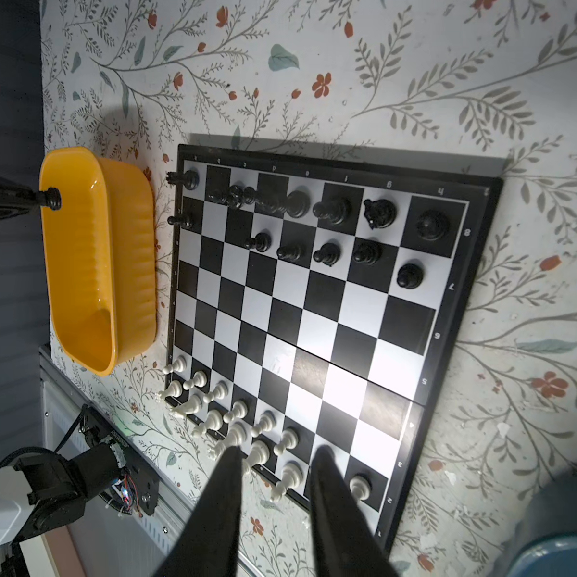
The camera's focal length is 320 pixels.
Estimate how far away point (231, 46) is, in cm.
29.3
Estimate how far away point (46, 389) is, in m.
0.68
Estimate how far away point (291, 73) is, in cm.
26.2
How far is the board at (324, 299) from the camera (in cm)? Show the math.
Physical size ≈ 28.0 cm
Edge pixels: (302, 506), (340, 161)
Size in the image = √((340 − 302)² + (506 − 161)²) = 347 px
Depth = focal length × physical size ÷ size in the image = 320 × 28.0 ÷ 347 = 25.8 cm
